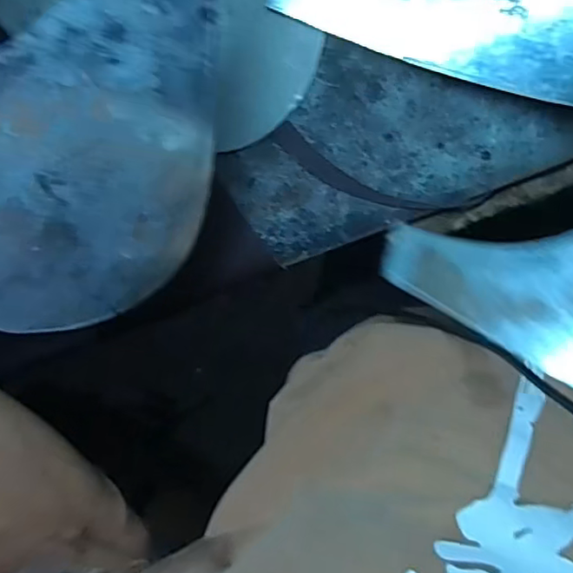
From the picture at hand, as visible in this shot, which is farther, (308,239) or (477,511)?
(308,239)

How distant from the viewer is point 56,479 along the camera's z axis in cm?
38.6

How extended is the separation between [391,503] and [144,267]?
0.224 metres

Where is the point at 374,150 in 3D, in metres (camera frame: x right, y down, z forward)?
(0.072, -0.111, 0.445)

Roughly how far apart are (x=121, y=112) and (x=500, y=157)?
280 millimetres

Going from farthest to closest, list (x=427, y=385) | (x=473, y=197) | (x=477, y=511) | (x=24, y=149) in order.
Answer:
(x=473, y=197) → (x=427, y=385) → (x=24, y=149) → (x=477, y=511)

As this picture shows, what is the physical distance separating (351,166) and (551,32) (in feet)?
0.586

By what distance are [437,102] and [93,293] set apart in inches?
11.33

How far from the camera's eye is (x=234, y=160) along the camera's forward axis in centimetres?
45.7

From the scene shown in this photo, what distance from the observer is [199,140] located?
1.222 ft

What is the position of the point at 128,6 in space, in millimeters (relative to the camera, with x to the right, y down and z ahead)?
(-88, -159, 311)

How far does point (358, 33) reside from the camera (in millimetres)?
415

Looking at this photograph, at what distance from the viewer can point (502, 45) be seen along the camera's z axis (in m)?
0.387

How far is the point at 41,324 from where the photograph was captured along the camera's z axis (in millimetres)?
400

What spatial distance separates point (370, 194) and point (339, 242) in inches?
1.87

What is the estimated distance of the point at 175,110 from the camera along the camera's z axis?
1.166ft

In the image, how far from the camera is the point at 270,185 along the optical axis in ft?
1.517

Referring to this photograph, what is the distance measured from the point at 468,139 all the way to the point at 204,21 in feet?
0.722

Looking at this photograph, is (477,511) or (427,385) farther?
(427,385)

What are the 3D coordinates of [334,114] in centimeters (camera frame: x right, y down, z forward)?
(3.9, -14.0, 44.1)

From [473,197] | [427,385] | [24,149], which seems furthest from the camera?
[473,197]

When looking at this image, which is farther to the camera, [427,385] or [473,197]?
[473,197]

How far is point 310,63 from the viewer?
16.89 inches
